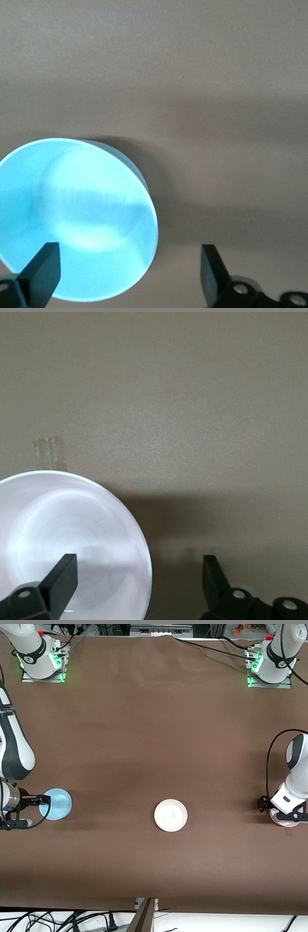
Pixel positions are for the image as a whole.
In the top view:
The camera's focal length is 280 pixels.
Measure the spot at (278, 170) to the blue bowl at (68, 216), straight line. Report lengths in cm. 16.6 cm
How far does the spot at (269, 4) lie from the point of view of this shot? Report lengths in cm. 17.7 cm
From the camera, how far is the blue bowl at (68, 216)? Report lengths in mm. 229 mm
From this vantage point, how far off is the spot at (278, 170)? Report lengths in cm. 20.5 cm
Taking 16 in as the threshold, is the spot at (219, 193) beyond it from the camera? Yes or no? no
